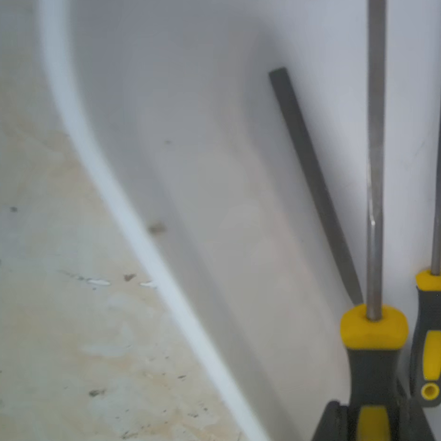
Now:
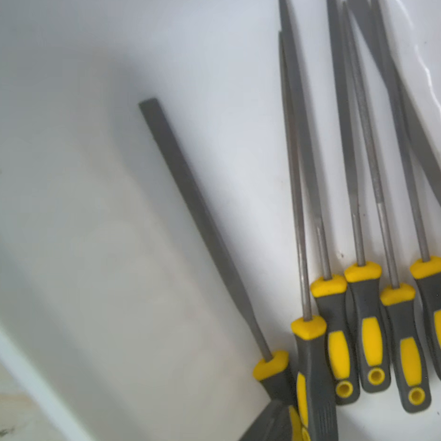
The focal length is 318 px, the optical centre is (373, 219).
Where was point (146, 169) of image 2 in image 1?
[269, 144]
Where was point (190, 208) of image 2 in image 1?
[309, 186]
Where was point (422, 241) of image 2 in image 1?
out of view
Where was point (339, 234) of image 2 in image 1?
out of view
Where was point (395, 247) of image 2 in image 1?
out of view
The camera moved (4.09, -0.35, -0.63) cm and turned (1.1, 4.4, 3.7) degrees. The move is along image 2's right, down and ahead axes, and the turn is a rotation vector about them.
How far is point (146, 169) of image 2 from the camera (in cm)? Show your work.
Same point in image 1: (269, 144)
Lens distortion: small, but non-square pixels can throw off triangulation
Estimated depth ≈ 13.2 cm
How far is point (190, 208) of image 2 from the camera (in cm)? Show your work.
Same point in image 1: (309, 186)
Lens distortion: small
With the camera's turn undone = (309, 186) rotated by (-1.1, -4.4, -3.7) degrees = (281, 197)
Parallax in x = 281 − 190 = 91 px
Pixels from centre = 281 − 373 = -92 px
Depth = (focal length × move right − pixels from centre × move ahead) ÷ parallax = (318 × 4.09 − (-92) × (-0.63)) ÷ 91 = (1300.62 − 57.96) ÷ 91 = 1242.66 ÷ 91 = 13.7 cm
